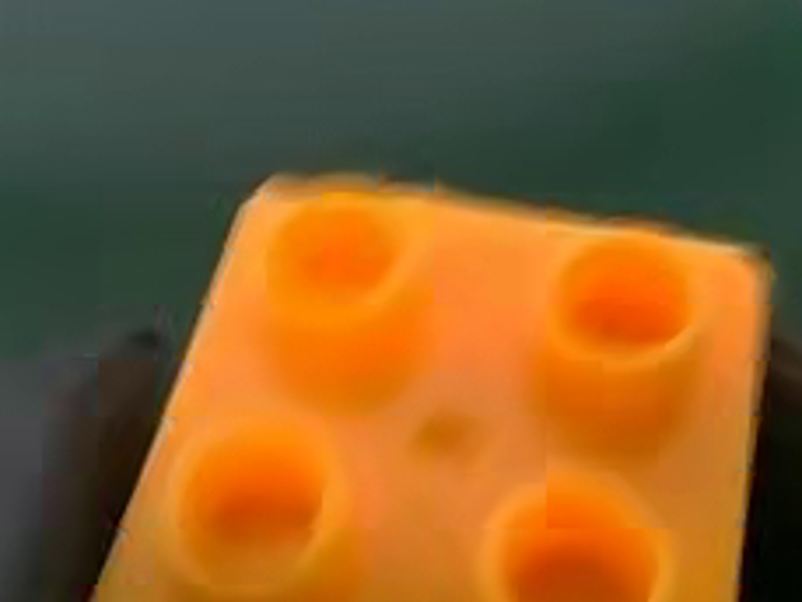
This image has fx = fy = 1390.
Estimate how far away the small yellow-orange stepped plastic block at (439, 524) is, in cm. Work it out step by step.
Actual size ≈ 3.3 cm
Endpoints: (143, 478), (738, 571)
Size in pixels = sqrt((738 - 143)^2 + (571 - 478)^2) = 602 px
Depth = focal length * actual size / size in pixels = 1390 * 3.3 / 602 = 7.6 cm
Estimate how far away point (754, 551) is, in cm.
9.2
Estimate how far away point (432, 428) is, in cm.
7.8
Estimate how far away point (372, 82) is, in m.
0.120
